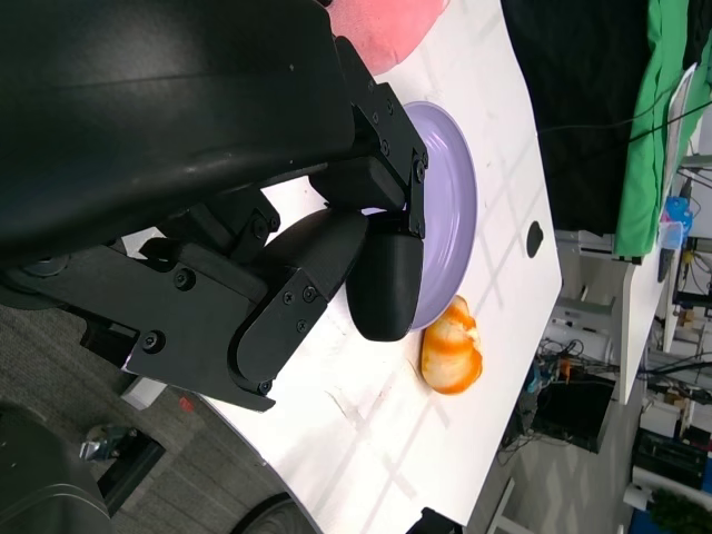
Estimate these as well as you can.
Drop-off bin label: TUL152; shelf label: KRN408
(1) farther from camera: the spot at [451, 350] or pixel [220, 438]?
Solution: pixel [220, 438]
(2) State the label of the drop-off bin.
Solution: The drop-off bin is labelled TUL152.
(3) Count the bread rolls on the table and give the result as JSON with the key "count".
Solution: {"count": 1}
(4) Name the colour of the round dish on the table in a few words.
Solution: Light purple
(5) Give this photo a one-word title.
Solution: Gripper
